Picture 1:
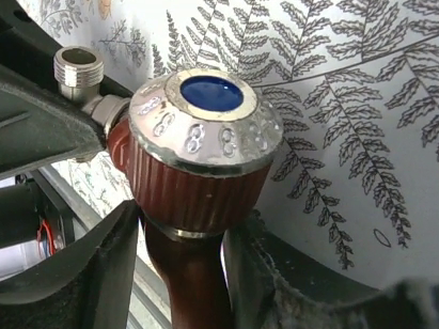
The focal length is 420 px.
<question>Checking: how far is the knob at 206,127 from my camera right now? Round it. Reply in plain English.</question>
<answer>Roughly 9 centimeters from the viewpoint.</answer>
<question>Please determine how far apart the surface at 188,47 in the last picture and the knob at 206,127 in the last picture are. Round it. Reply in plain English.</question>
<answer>Straight line: 8 centimeters.</answer>
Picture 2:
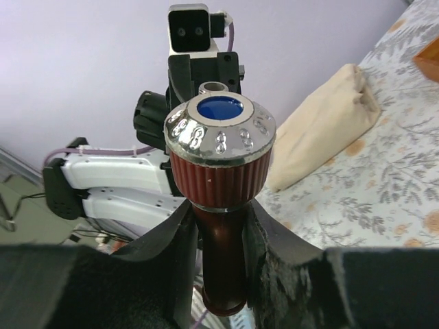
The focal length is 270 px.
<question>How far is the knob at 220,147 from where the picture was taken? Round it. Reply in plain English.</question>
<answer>Roughly 8 centimeters.</answer>
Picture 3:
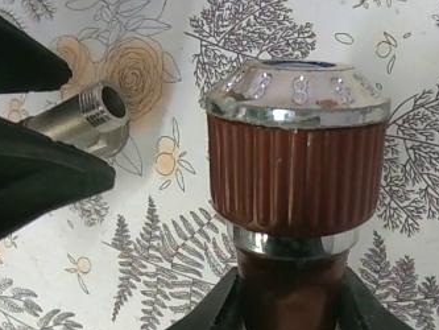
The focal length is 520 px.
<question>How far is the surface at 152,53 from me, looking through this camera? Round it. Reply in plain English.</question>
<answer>Looks like 24 centimeters.</answer>
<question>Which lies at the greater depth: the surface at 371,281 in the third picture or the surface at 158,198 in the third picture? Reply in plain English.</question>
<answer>The surface at 158,198 in the third picture is more distant.</answer>
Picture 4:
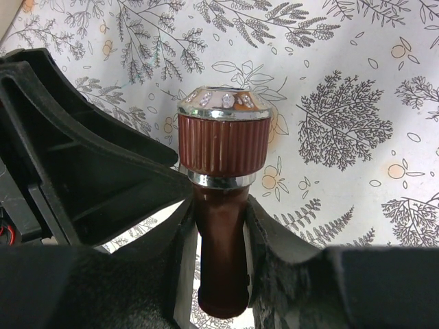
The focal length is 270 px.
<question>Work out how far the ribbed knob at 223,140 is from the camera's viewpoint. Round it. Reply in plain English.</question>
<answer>It's about 10 centimeters away.</answer>
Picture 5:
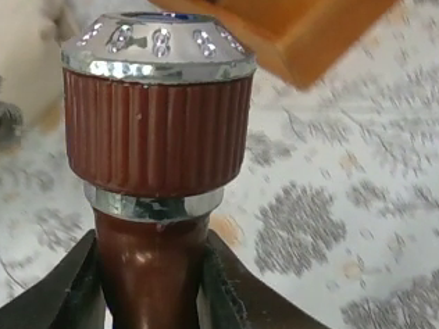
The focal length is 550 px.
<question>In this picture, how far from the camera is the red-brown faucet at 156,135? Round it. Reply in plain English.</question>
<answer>Looks like 10 centimeters.</answer>
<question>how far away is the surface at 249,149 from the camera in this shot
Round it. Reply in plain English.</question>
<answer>Its depth is about 39 centimeters.</answer>
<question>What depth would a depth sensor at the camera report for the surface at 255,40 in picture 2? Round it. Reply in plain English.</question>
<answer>Roughly 71 centimeters.</answer>
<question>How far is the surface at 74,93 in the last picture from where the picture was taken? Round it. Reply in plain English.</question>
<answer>10 centimeters.</answer>
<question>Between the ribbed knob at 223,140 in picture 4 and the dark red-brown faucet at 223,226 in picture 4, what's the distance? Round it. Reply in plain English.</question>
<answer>About 4 centimeters, straight-line.</answer>
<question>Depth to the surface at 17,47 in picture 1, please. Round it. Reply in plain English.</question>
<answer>Depth: 19 centimeters.</answer>
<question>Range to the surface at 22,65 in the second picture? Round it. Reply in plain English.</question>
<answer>The depth is 64 centimeters.</answer>
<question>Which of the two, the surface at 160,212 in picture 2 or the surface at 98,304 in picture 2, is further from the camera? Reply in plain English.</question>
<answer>It's the surface at 160,212 in picture 2.</answer>
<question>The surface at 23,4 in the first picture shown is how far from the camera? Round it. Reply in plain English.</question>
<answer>37 centimeters, roughly.</answer>
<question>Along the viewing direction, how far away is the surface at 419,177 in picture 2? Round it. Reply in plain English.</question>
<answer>34 centimeters from the camera.</answer>
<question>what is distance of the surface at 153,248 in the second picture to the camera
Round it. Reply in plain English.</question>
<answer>Its depth is about 8 centimeters.</answer>
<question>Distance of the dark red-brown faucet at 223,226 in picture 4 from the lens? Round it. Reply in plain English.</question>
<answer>I'd say 11 centimeters.</answer>
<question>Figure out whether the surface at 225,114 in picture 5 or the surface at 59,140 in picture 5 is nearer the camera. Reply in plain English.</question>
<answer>That would be the surface at 225,114 in picture 5.</answer>
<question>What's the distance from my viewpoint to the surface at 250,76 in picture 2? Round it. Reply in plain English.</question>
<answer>Somewhere near 73 centimeters.</answer>
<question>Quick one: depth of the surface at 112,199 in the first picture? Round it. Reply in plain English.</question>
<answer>It's 26 centimeters away.</answer>
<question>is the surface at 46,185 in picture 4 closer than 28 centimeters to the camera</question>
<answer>yes</answer>
